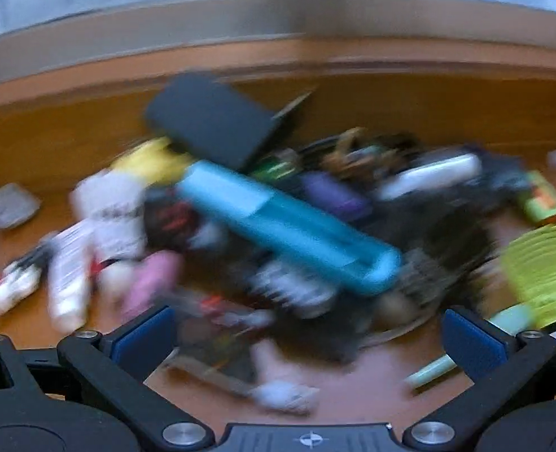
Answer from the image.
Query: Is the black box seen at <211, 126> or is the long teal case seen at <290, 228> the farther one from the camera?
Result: The black box is the farther one.
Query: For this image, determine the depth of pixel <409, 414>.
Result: Its depth is about 20.1 cm.
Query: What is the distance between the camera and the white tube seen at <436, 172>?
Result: 33.1 cm.
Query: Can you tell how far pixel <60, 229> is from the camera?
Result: Estimated at 33.6 cm.
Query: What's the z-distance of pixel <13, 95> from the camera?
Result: It's 35.6 cm away.
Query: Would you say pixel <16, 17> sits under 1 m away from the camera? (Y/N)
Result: Y.
